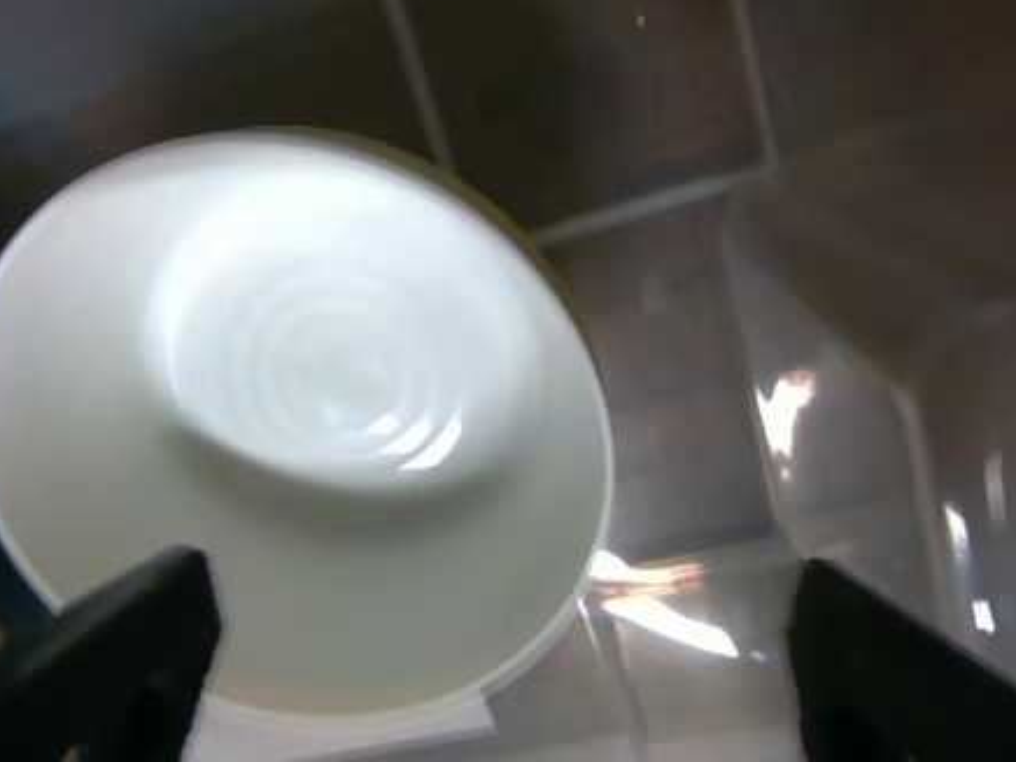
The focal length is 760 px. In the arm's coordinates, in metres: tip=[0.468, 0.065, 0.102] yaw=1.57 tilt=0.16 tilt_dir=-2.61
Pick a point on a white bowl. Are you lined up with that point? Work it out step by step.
White bowl: pixel (278, 381)
Going straight down, the gripper lands at: (522, 392)
Gap right in the picture ≈ -0.058 m
Gap up in the picture ≈ 0.000 m
Picture right, in the arm's axes = (cos(yaw), sin(yaw)) = (cos(1.57), sin(1.57)) = (0.001, 1.000)
Picture up, in the arm's axes = (-sin(yaw), cos(yaw)) = (-1.000, 0.001)
Move = gap right × picture right + gap up × picture up = -0.058 × (0.001, 1.000) + 0.000 × (-1.000, 0.001) = (0.000, -0.058) m
New position = tip + move = (0.468, 0.065) + (0.000, -0.058) = (0.468, 0.007) m
Distance to move = √(0.000² + (-0.058)²) = 0.058 m
Lined up (within 0.02 m)? 0.058 ≥ 0.02, so no
